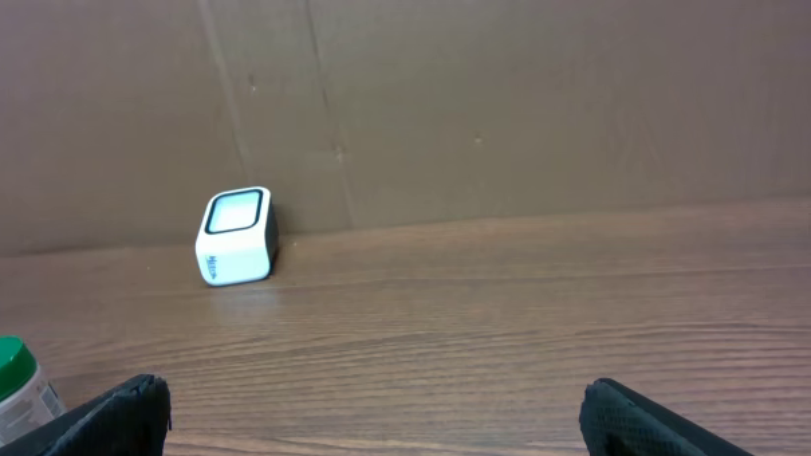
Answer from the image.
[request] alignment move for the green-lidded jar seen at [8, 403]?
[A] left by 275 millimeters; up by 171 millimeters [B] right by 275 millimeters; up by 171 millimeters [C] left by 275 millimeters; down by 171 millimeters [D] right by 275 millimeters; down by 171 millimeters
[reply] [C] left by 275 millimeters; down by 171 millimeters
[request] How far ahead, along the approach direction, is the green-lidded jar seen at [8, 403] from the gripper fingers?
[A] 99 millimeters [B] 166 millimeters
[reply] [B] 166 millimeters
